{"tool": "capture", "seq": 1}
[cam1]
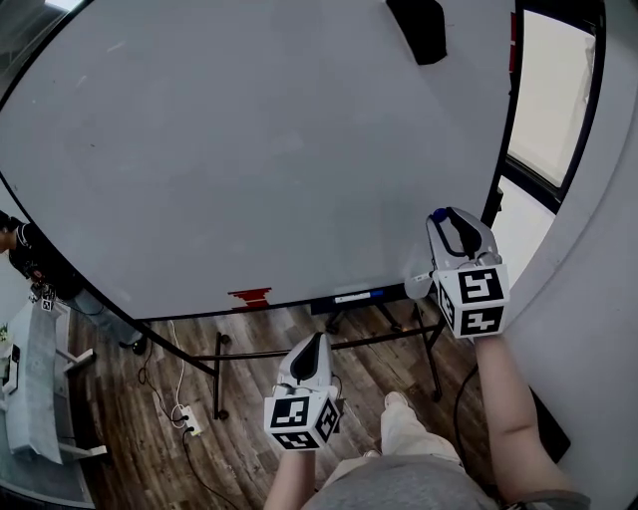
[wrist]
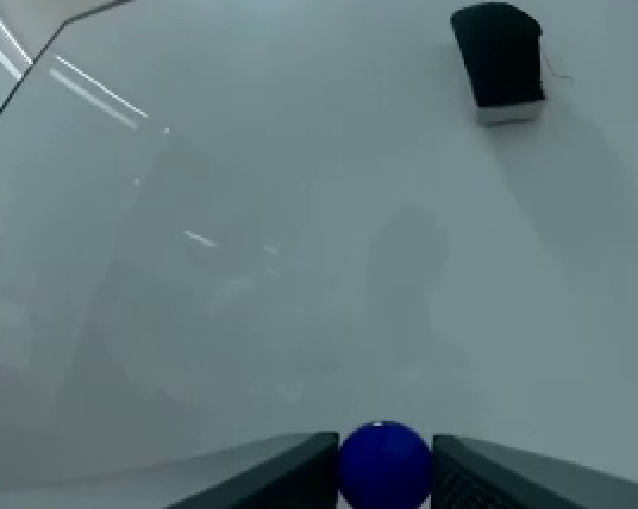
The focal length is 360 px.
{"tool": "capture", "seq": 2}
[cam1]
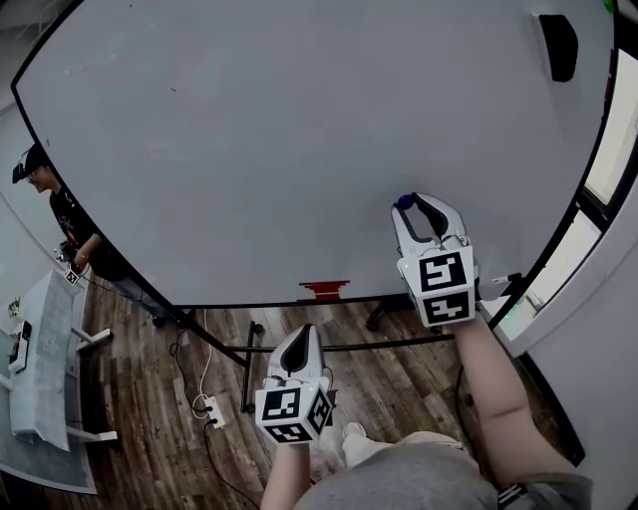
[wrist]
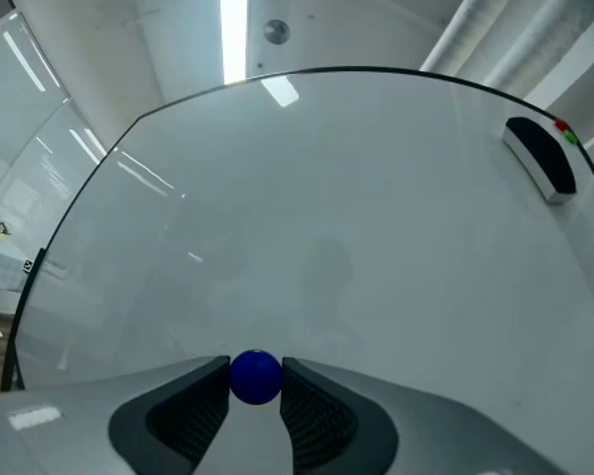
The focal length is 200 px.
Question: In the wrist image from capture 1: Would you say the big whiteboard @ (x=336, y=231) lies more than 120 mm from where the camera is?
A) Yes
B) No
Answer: A)

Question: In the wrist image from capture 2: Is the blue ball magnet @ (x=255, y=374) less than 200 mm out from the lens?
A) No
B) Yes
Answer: B)

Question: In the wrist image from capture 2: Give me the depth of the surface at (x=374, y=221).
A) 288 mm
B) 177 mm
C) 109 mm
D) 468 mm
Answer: B)

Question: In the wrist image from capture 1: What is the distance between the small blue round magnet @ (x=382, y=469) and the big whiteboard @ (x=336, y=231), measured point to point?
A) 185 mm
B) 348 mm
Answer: A)

